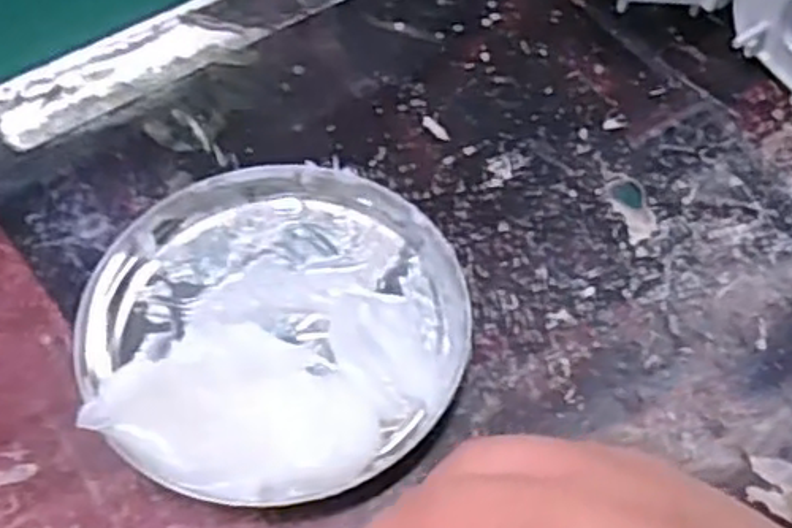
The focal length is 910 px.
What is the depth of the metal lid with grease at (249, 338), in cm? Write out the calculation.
Edges: (73, 336), (472, 336)
True size: about 13.5 cm
Apparent size = 472 - 73 = 399 px
Depth = focal length * true size / apparent size = 910 * 13.5 / 399 = 30.8 cm
